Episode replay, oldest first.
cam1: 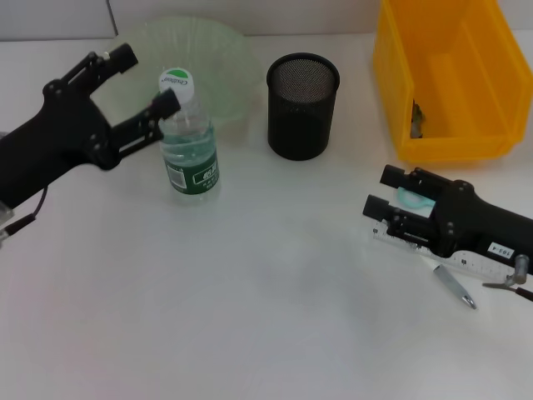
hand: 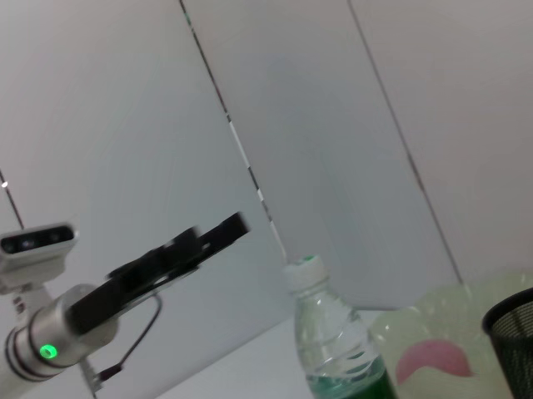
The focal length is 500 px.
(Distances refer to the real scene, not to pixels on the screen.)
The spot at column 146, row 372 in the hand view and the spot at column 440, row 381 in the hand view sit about 591 millimeters from each other.
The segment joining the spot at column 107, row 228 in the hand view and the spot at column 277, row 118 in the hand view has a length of 343 millimeters.
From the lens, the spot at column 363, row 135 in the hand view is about 700 millimeters away.
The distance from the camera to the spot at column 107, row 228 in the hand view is 857 millimeters.
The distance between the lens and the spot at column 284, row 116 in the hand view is 835 millimeters.
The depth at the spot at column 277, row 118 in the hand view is 855 millimeters.
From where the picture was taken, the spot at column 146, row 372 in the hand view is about 853 millimeters away.
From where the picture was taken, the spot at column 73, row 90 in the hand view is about 860 millimeters away.
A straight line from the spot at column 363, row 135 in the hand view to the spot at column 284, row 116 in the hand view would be 179 millimeters long.
